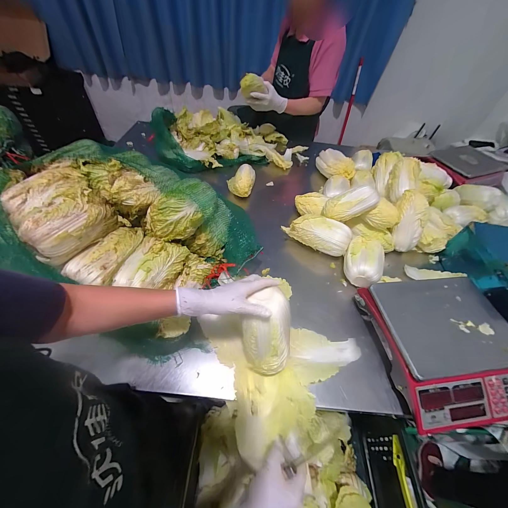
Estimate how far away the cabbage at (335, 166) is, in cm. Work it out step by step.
Edges: (315, 164), (354, 164)
Actual span ≈ 17.9 cm
Span in pixels = 354 - 315 = 39 px
Focal length ≈ 220 px
Depth = focal length * actual span / span in pixels = 220 * 17.9 / 39 = 101.0 cm
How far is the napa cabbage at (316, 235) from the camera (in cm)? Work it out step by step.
Edges: (281, 227), (345, 251)
Actual span ≈ 23.4 cm
Span in pixels = sqrt((345 - 281)^2 + (251 - 227)^2) = 68 px
Depth = focal length * actual span / span in pixels = 220 * 23.4 / 68 = 75.7 cm
